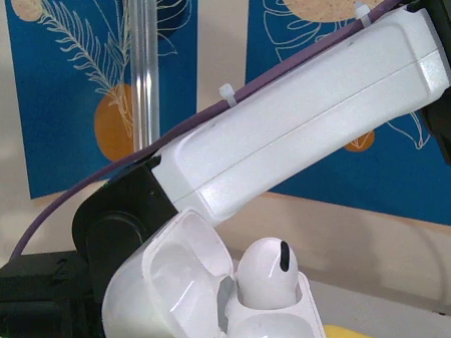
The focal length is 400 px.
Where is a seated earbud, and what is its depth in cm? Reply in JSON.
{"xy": [269, 266], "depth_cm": 8.5}
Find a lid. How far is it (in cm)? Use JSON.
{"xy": [159, 305], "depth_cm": 5.9}
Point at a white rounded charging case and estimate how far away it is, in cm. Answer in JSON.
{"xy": [177, 321], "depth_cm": 6.0}
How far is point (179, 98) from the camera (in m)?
0.838
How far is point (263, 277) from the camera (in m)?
0.083
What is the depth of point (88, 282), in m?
0.251
